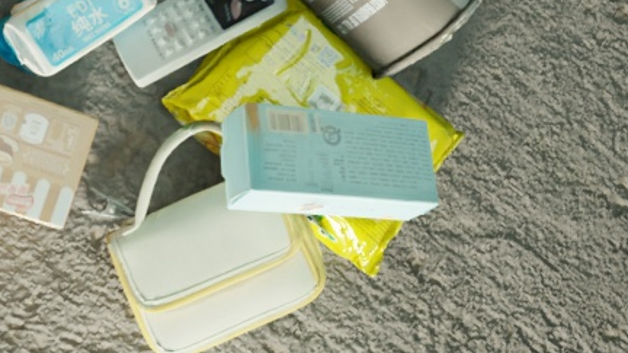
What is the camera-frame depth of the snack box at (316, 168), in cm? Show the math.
Edges: (220, 155), (434, 168)
Physical size across the line of sight ≈ 17.3 cm
Size in pixels = √((434 - 220)² + (168 - 155)²) = 214 px
Focal length ≈ 1330 px
Distance from the camera = focal length · physical size / size in pixels = 1330 · 17.3 / 214 = 107.5 cm
